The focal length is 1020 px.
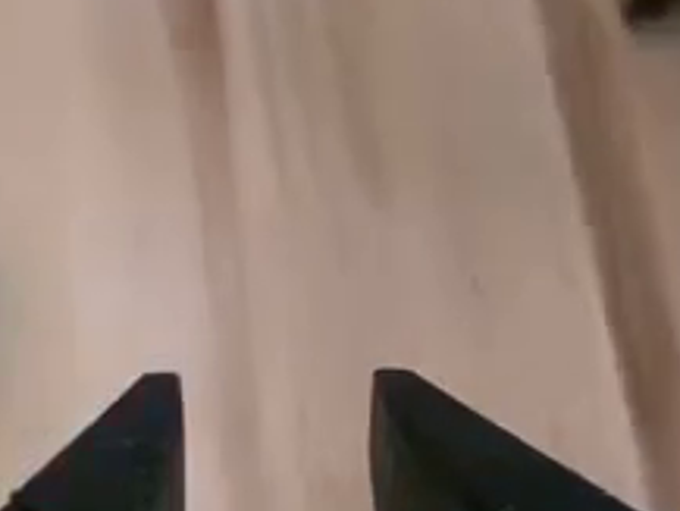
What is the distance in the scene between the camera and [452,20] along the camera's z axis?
30.7cm

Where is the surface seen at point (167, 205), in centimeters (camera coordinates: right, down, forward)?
(-4.8, -1.4, 27.7)

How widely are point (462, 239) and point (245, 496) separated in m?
0.090

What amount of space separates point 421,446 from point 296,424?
0.174 meters

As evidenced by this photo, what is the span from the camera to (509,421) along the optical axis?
26.4 cm

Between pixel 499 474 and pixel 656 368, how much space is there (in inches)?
7.91

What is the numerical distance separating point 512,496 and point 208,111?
225 mm

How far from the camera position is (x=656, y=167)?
29.4cm

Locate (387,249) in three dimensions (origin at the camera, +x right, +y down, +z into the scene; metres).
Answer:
(0.011, -0.002, 0.278)

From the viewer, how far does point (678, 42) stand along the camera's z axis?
31.0 cm

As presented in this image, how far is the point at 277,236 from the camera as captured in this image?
27.7 centimetres

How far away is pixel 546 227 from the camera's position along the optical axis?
0.934 ft

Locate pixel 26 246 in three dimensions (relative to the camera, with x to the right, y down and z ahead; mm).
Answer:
(-86, -3, 269)

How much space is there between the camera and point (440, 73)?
300mm

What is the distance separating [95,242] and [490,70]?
0.404 feet

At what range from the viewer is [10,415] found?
0.827ft

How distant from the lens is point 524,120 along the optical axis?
0.296 m

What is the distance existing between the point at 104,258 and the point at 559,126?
0.432 ft
